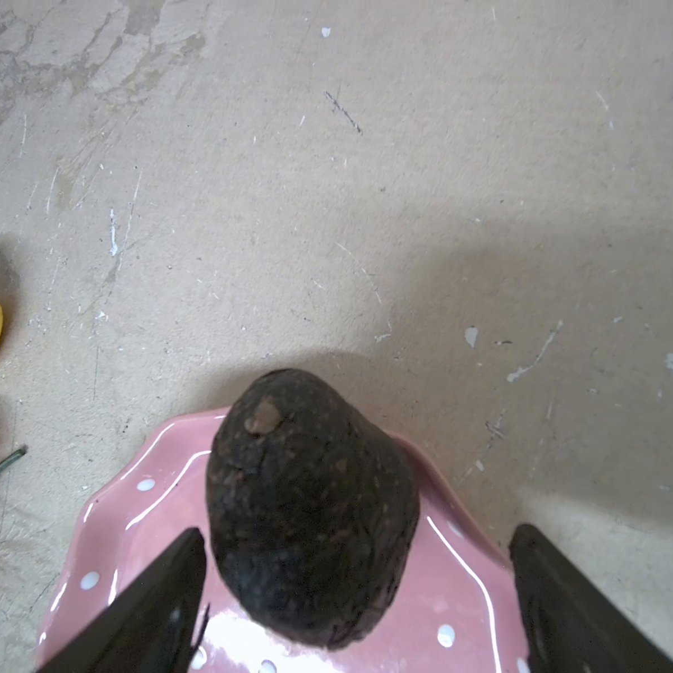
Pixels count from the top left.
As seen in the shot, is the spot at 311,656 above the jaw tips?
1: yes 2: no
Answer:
2
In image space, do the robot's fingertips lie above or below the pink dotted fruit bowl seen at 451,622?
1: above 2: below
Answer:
1
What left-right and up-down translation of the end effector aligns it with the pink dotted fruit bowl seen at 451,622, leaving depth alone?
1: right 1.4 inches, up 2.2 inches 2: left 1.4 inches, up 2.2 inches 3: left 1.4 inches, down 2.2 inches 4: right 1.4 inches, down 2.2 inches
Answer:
4
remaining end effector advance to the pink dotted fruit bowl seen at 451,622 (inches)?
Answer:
0.5 inches
